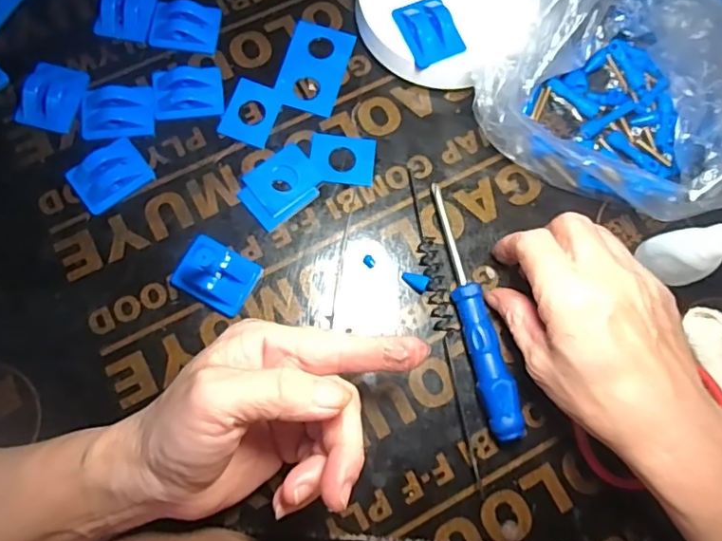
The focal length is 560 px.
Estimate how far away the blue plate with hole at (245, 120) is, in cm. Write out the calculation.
Edge pixels: (263, 85), (238, 142)
True span ≈ 4.0 cm
Apparent span = sqrt((263 - 238)^2 + (142 - 85)^2) = 62 px
Distance from the camera = focal length * true span / apparent span = 560 * 4.0 / 62 = 36.1 cm
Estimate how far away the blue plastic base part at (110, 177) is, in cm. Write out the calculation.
Edge pixels: (77, 196), (140, 153)
True span ≈ 4.7 cm
Apparent span = sqrt((140 - 77)^2 + (196 - 153)^2) = 76 px
Distance from the camera = focal length * true span / apparent span = 560 * 4.7 / 76 = 34.6 cm
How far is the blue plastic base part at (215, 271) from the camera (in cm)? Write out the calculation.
Edge pixels: (182, 257), (249, 297)
True span ≈ 4.6 cm
Apparent span = sqrt((249 - 182)^2 + (297 - 257)^2) = 78 px
Distance from the camera = focal length * true span / apparent span = 560 * 4.6 / 78 = 33.0 cm
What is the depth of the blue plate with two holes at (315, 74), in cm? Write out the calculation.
Edge pixels: (328, 27), (300, 110)
True span ≈ 5.9 cm
Apparent span = sqrt((328 - 300)^2 + (110 - 27)^2) = 88 px
Distance from the camera = focal length * true span / apparent span = 560 * 5.9 / 88 = 37.5 cm
